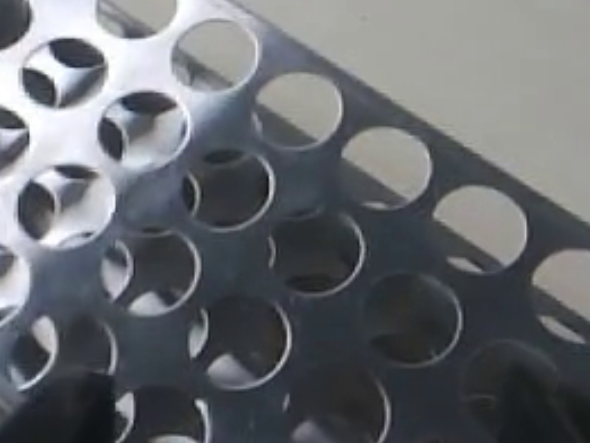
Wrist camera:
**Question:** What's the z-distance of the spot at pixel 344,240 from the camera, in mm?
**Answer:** About 246 millimeters.

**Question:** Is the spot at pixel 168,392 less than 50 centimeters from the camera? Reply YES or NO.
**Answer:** YES.

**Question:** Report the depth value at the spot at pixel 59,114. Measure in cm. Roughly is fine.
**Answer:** About 26 centimeters.

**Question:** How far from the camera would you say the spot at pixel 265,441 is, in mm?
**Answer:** About 222 millimeters.

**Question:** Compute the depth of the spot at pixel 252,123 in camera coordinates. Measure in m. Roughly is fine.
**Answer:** About 0.26 meters.

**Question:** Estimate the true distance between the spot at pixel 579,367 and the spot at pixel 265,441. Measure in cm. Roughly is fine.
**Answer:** About 7 centimeters.

